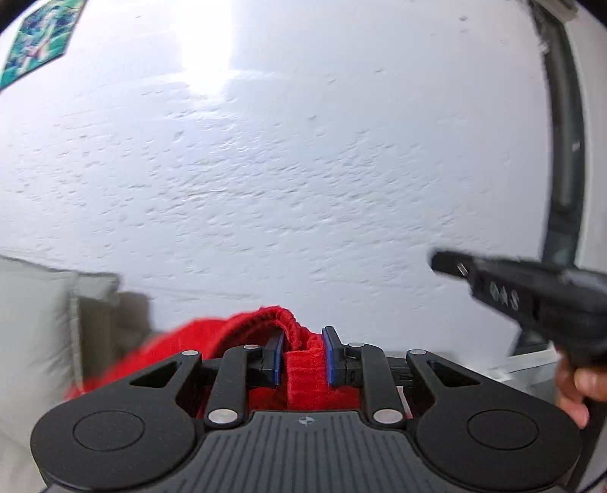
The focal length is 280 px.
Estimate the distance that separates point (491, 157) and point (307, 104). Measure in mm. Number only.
543
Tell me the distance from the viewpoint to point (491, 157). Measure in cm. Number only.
65.5
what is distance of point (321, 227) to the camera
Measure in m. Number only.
0.673
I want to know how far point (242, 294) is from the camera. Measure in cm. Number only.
70.1
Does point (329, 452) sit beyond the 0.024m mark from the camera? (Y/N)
Y.
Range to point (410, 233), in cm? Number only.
68.8
